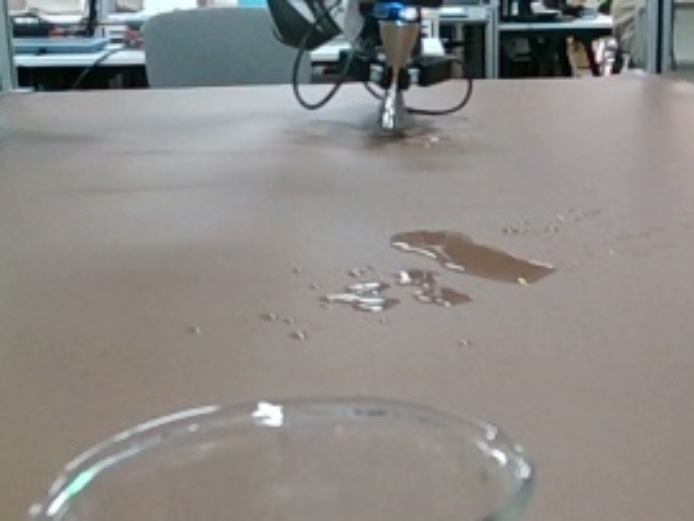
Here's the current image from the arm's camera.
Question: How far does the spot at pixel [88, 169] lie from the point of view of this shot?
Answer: Approximately 97.9 centimetres.

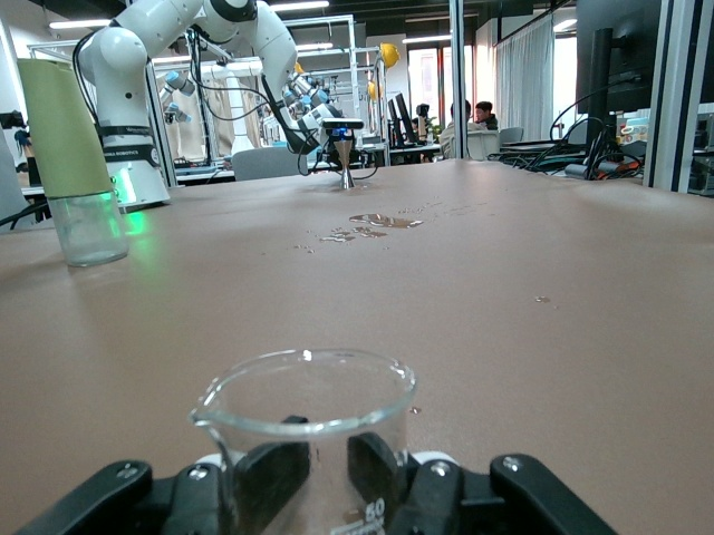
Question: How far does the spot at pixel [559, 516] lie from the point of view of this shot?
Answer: Approximately 8.6 centimetres.

